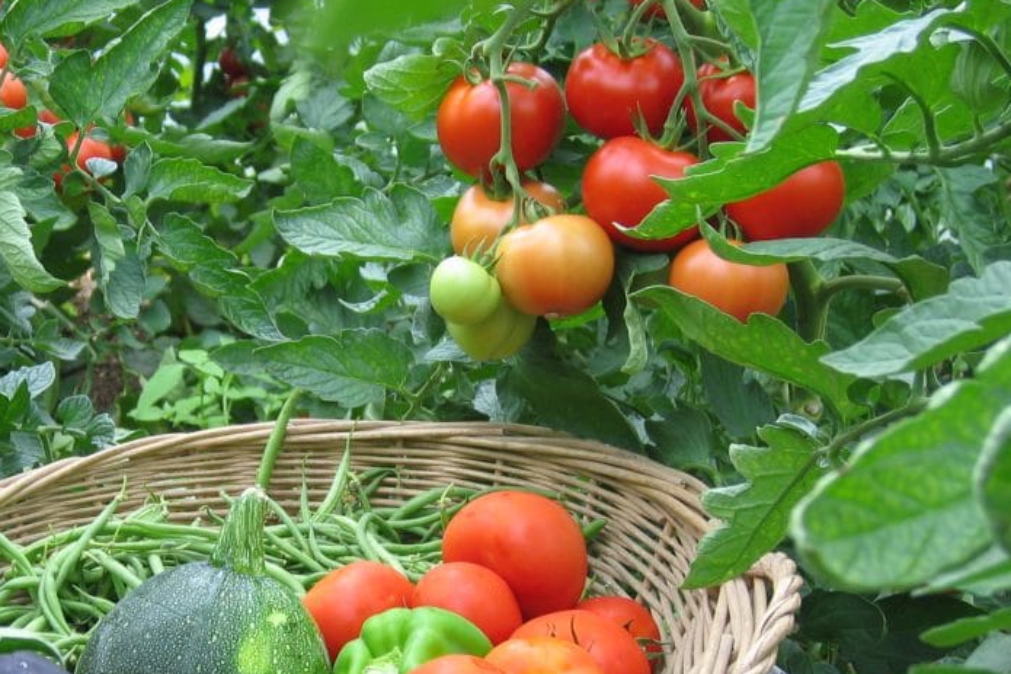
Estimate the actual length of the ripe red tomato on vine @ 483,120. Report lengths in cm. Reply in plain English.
About 7.0 centimetres, I think.

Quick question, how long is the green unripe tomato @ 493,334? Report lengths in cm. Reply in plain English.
It's about 4.3 centimetres long.

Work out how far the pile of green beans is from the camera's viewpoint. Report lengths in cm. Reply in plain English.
Close to 128.5 centimetres.

